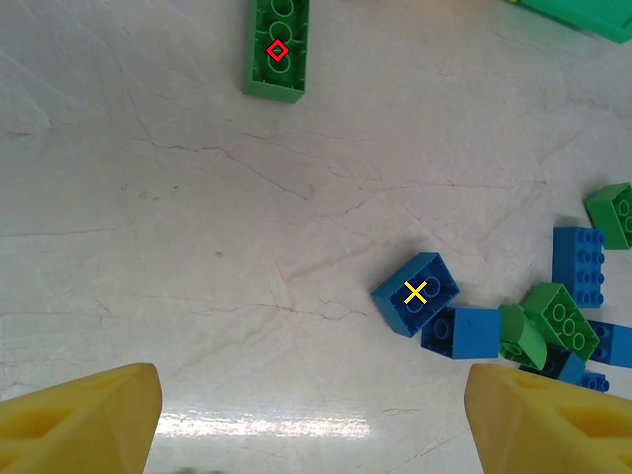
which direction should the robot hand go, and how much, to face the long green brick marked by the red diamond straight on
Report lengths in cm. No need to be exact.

2 centimeters to the left and 7 centimeters up.

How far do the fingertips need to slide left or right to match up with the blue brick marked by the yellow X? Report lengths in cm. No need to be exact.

About 7 centimeters to the right.

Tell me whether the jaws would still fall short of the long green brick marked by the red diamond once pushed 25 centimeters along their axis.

no

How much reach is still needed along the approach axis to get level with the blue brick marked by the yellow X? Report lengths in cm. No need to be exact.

13 centimeters from the fingertips.

